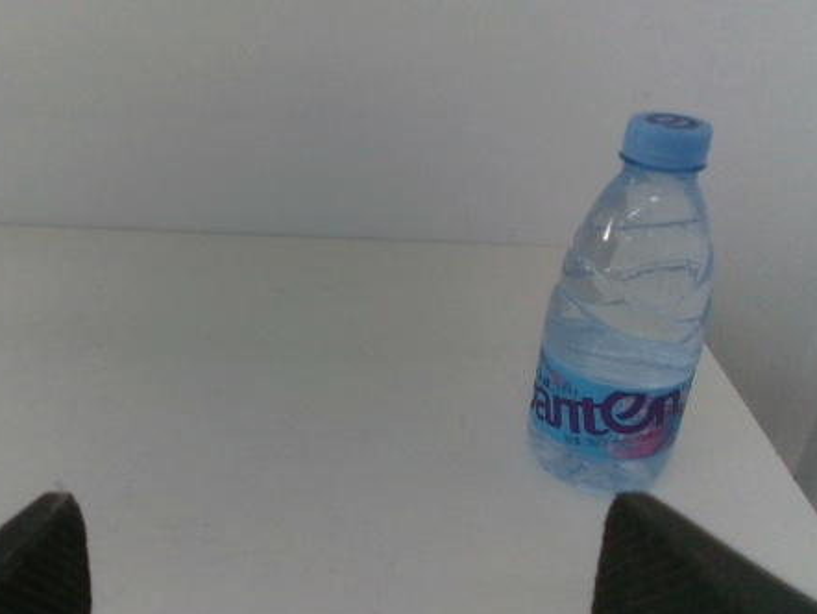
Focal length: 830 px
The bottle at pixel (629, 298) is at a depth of 34.4 centimetres.
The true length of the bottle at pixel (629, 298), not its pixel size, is 16.6 centimetres.
